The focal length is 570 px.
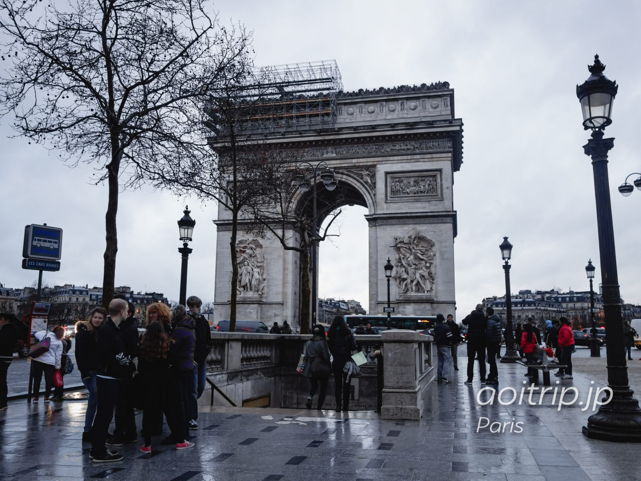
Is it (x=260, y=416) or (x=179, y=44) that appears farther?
(x=179, y=44)

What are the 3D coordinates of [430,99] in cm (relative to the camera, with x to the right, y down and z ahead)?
(672, -859, 3484)

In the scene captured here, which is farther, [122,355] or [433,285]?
[433,285]

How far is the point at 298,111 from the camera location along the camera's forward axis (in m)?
38.4

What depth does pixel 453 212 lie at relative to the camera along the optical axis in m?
32.9

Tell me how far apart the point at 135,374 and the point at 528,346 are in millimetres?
11147

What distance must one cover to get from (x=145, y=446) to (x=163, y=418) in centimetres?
241

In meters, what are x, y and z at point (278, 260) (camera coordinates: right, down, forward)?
(-2.53, 1.19, 34.62)

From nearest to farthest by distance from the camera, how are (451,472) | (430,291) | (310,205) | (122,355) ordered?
(451,472)
(122,355)
(430,291)
(310,205)

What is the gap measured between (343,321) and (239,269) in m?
24.4

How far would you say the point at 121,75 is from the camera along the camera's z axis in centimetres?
1239

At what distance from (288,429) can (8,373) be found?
13.3 metres

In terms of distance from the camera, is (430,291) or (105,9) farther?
(430,291)

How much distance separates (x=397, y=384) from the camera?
8782mm

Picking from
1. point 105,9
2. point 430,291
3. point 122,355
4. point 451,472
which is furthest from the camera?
point 430,291

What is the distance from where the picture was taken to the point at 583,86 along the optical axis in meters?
7.89

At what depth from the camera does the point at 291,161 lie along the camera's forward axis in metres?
28.9

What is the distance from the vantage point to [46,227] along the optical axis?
12.2 m

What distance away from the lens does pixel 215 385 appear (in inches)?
423

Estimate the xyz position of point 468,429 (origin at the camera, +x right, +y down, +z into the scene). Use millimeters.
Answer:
(2009, 2568, 7757)

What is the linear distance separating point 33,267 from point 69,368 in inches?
107

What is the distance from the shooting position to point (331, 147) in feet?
117

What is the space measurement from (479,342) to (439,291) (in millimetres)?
17803
